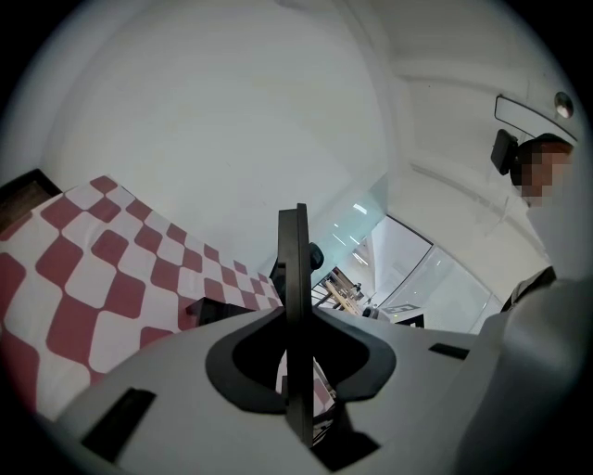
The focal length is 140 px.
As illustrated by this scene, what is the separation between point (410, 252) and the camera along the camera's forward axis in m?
2.04

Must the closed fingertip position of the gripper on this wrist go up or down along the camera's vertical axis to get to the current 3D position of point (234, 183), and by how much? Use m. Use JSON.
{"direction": "up", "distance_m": 0.442}

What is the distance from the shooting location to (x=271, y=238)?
4.403 feet

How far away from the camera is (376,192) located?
1683 mm

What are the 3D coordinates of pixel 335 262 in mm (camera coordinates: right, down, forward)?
(611, 374, 2155)

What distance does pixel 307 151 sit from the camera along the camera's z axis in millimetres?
1001

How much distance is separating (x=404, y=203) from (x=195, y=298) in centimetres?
277.2

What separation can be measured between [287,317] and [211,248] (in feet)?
1.66

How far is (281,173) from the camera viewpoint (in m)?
1.02

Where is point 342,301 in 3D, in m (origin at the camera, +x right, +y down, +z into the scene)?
(0.908, 1.283, 2.610)

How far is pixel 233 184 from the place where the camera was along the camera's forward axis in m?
0.90

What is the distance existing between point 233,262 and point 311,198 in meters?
0.98

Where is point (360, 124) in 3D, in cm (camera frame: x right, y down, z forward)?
(59.5, -106.7, 103.0)

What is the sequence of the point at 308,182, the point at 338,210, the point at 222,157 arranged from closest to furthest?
the point at 222,157 → the point at 308,182 → the point at 338,210

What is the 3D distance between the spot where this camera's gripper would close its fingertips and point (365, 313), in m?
0.17

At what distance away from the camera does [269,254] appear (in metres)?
1.44

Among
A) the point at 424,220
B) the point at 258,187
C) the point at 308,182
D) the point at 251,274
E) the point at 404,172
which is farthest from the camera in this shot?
the point at 404,172

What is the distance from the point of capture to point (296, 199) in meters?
1.23

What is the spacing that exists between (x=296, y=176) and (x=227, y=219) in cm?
64.7

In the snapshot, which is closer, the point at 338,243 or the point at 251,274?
the point at 251,274

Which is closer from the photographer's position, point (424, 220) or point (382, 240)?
point (424, 220)

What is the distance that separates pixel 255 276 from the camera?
2.021 ft

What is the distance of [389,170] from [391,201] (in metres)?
0.63

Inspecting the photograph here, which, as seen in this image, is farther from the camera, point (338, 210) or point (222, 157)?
point (338, 210)

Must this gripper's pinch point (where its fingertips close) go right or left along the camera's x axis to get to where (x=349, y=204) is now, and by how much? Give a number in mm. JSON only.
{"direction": "right", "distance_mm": 615}

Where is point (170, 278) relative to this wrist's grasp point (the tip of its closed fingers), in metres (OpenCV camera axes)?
(-0.300, 0.040, 0.141)

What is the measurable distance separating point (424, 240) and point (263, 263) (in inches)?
88.60
